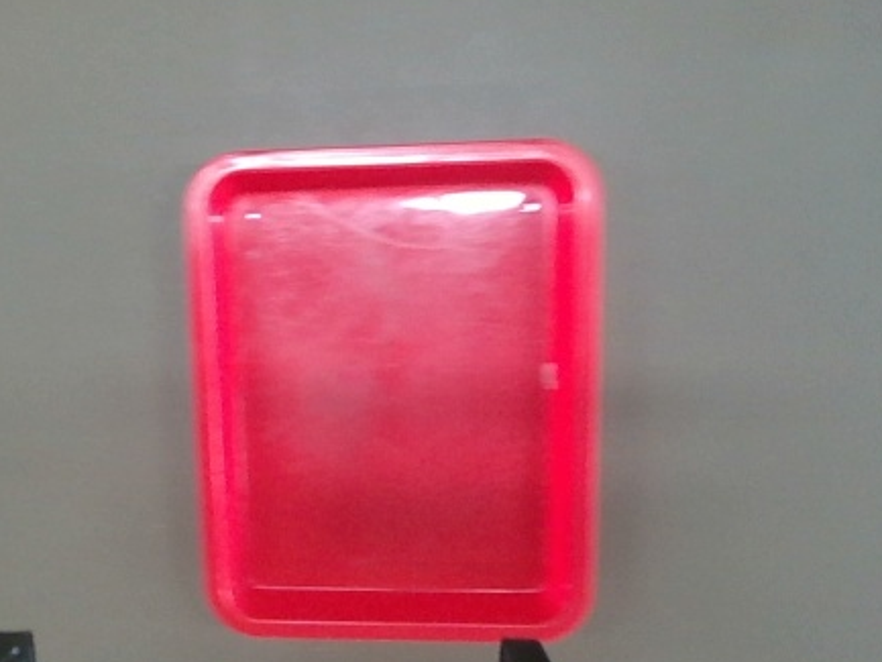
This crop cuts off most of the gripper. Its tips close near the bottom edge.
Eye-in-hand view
Question: How should I move — left/right, up/down — so the gripper aims at the tray seen at x=396, y=302? Round it.
Answer: The offset is 6 centimetres to the right and 6 centimetres up.

Question: Tell me whether the jaws would still fall short of the tray seen at x=396, y=302 once pushed 90 centimetres along their axis. Write 1 for yes and 0 for no.
Answer: 0

